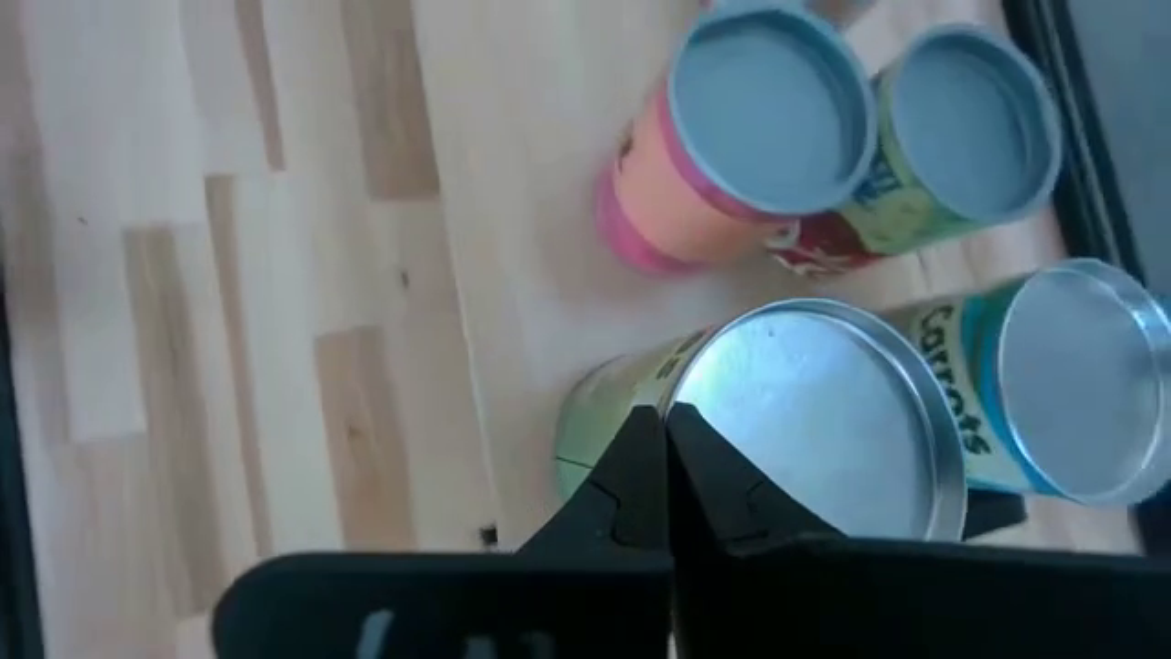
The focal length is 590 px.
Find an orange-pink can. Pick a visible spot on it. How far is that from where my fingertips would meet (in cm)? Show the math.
Where the fingertips would meet: pixel (649, 432), depth: about 10.9 cm
Orange-pink can: pixel (745, 152), depth: about 16.4 cm
Ahead = object depth - fingertip depth = 16.4 - 10.9 = 5.5 cm
Right of the fingertips: about 3.2 cm
Down from the fingertips: about -6.8 cm
Total distance = sqrt(ahead^2 + right^2 + down^2) = sqrt(5.5^2 + 3.2^2 + (-6.8)^2) = 9.3 cm
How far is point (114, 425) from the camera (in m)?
0.303
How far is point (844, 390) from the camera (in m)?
0.130
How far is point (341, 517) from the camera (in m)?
0.326
